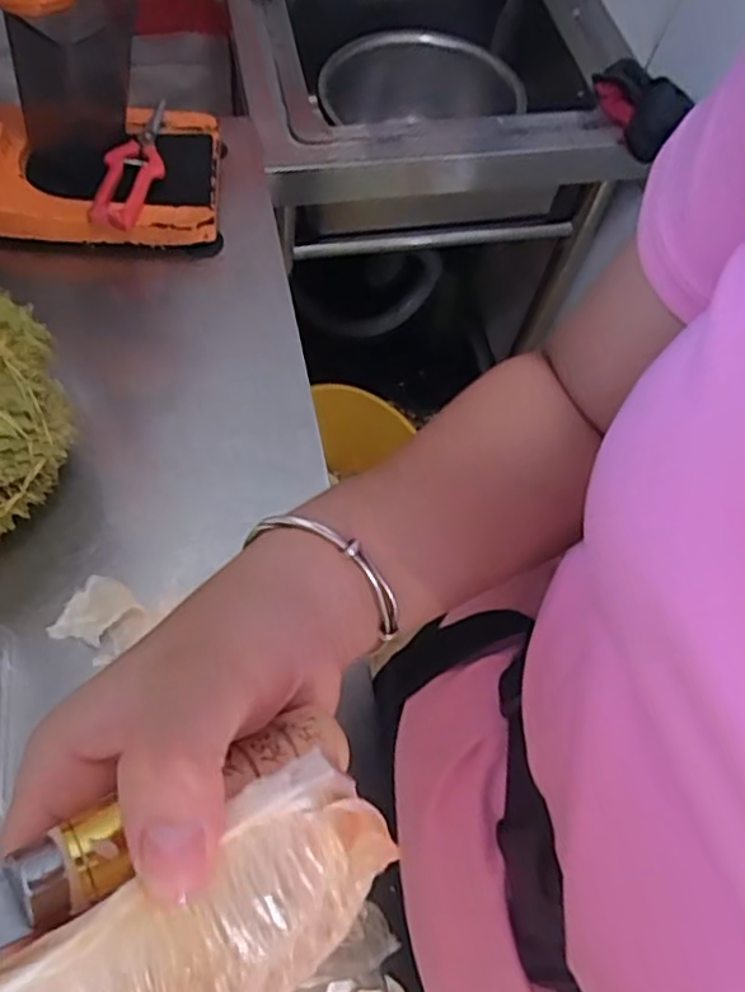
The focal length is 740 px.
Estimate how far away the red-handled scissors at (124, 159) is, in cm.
72.9
